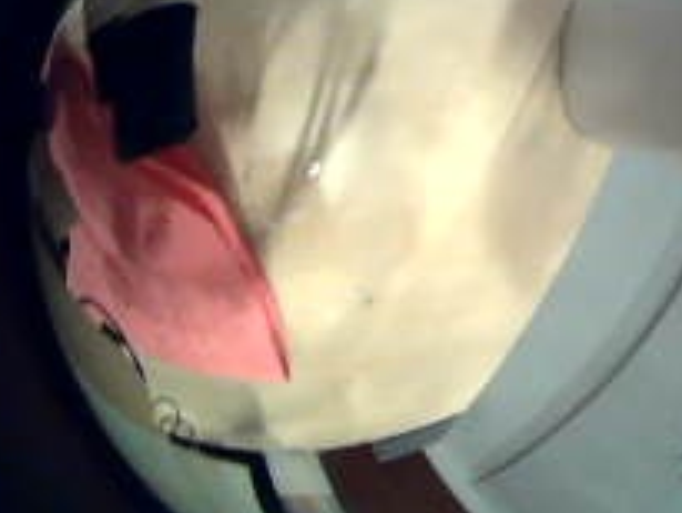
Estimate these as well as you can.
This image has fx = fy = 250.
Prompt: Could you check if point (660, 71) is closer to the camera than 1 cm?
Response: No.

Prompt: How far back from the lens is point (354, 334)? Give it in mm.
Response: About 225 mm.

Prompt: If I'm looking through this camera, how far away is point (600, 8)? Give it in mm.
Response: Maybe 41 mm.

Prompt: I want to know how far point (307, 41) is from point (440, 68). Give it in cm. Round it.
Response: Roughly 7 cm in a straight line.

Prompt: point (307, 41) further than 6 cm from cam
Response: Yes.

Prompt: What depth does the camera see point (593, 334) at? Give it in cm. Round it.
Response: Maybe 49 cm.

